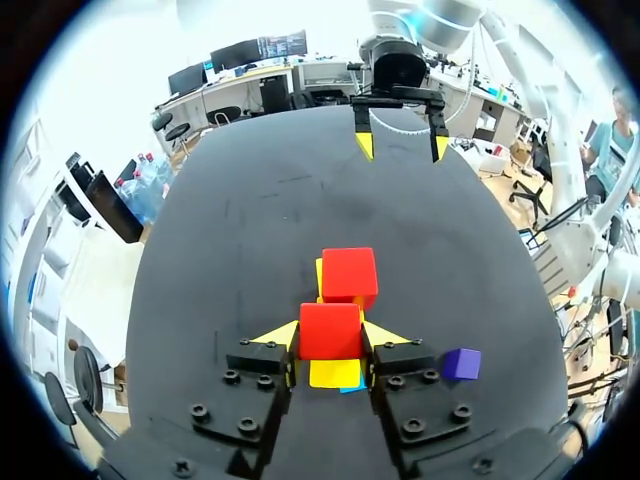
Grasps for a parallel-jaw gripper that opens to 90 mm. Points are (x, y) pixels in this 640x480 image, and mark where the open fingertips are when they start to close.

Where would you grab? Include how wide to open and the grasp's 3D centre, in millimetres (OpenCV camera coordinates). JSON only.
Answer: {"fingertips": [[443, 344], [468, 387]], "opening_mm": 65, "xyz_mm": [137, 132, 169]}

